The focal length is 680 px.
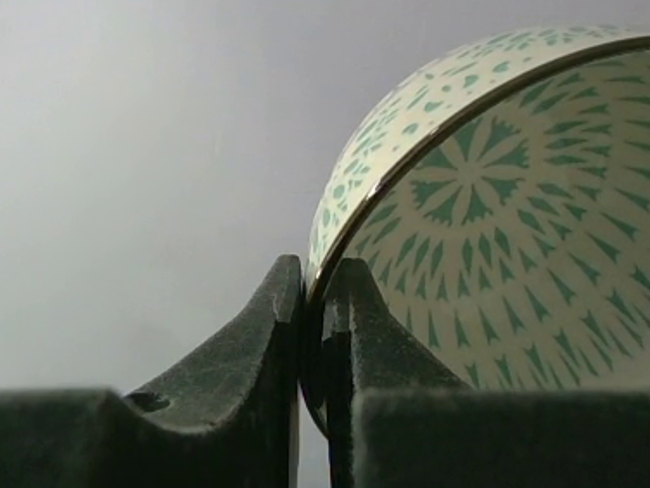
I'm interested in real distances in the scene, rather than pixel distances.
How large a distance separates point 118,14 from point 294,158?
0.17 meters

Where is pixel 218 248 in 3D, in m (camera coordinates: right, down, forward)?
(-0.082, 0.003, 0.533)

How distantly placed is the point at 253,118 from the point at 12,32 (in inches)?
8.64

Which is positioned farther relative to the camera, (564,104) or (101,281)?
(101,281)

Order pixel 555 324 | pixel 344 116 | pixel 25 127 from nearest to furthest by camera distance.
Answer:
pixel 555 324 → pixel 344 116 → pixel 25 127

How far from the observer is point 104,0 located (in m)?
0.50

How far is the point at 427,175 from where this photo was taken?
0.575ft

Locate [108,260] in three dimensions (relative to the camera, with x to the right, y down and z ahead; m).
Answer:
(-0.180, 0.013, 0.575)

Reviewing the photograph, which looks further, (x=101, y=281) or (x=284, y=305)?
(x=101, y=281)

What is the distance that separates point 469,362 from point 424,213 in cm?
4.2

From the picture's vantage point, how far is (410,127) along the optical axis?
0.384 feet

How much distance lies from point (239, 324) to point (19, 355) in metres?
0.61

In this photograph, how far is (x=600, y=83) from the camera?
0.513 ft

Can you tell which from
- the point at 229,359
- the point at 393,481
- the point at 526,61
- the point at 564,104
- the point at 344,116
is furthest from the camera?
the point at 344,116

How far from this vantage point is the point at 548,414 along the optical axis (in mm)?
35

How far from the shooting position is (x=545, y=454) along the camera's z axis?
3.3 cm

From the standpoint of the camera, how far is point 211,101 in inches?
19.62

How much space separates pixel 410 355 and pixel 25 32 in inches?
21.34

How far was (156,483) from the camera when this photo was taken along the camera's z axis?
42mm

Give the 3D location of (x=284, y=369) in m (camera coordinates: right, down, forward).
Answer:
(-0.005, 0.016, 0.088)

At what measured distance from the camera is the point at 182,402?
7.5cm

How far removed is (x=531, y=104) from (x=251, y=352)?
0.349 feet

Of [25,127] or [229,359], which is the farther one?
[25,127]
